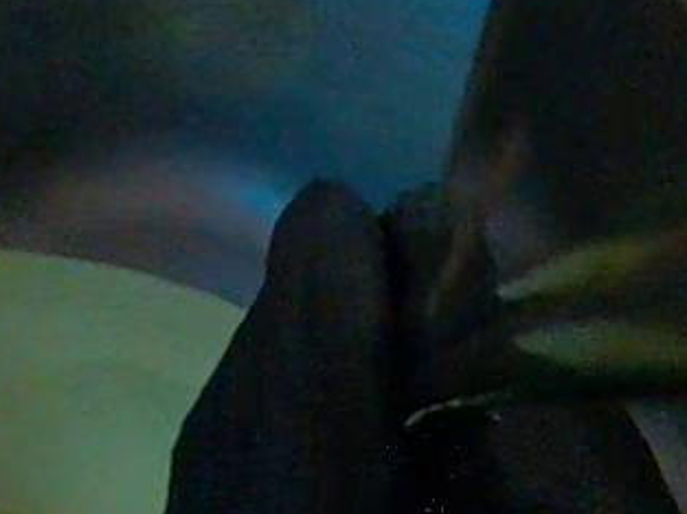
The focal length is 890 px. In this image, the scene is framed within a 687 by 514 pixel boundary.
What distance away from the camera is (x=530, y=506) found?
6.6cm

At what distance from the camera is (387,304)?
0.078m

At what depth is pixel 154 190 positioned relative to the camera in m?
0.409

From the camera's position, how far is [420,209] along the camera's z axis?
0.288 feet

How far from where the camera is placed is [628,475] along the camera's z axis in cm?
6.7

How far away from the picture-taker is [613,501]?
6.5cm
